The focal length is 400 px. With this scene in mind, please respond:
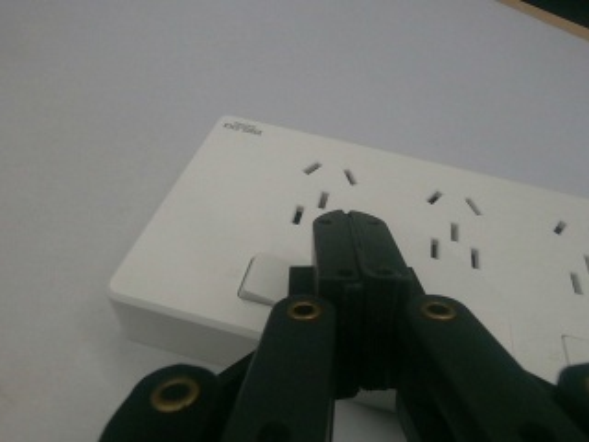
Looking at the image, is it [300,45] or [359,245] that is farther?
[300,45]

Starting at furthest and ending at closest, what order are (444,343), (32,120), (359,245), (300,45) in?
(300,45) → (32,120) → (359,245) → (444,343)

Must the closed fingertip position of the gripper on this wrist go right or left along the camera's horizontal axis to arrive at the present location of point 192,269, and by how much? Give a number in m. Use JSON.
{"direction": "left", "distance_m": 0.039}

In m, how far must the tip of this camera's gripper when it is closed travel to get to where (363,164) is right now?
0.05

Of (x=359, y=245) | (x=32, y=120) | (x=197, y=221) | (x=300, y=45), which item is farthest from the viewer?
(x=300, y=45)

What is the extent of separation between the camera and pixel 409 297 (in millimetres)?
75

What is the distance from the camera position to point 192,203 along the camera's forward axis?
0.13 metres

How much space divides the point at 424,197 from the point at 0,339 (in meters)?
0.14

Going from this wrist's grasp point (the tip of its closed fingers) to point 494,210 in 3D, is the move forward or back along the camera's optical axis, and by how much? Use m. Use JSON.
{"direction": "forward", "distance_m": 0.029}

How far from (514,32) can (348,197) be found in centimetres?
27.8

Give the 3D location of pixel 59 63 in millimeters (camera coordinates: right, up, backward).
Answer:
(-128, 86, -219)

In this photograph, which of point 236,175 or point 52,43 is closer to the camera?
point 236,175

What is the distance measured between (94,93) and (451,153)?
18.3cm

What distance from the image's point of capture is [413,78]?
0.25 m

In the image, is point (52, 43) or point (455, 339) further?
point (52, 43)

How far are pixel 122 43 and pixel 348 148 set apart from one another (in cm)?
16.9

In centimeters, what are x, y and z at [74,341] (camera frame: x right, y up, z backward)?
(-6.6, -3.6, -12.1)

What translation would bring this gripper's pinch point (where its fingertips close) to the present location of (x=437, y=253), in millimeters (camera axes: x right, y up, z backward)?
(34, -4, -14)

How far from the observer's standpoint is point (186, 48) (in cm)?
24.4

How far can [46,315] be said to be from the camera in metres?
0.12

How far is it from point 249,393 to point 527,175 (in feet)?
0.63

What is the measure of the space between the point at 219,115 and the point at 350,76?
0.291 ft

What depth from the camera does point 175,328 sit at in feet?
0.36

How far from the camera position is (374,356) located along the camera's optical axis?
0.252ft

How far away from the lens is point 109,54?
230 mm

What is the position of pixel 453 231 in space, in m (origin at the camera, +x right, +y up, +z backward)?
(0.054, -0.003, -0.135)

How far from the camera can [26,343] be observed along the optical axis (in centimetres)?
11.9
